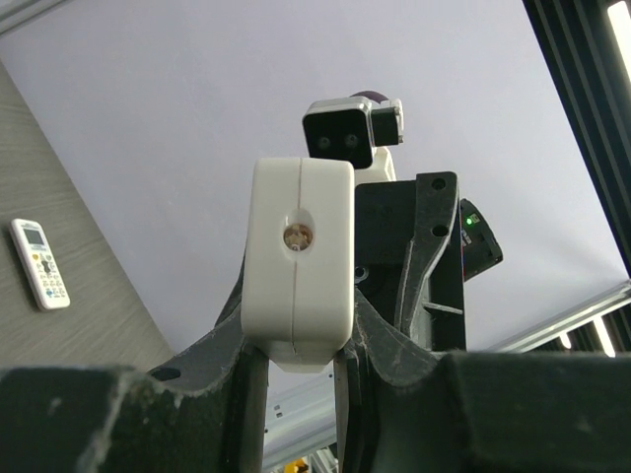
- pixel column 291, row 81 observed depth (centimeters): 82.0
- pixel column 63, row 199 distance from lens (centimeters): 73.7
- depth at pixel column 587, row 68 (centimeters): 224.4
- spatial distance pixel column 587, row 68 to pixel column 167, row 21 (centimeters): 230.7
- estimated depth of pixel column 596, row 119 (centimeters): 229.1
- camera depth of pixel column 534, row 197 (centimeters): 88.5
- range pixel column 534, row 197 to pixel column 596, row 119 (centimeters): 185.2
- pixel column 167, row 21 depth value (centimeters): 79.1
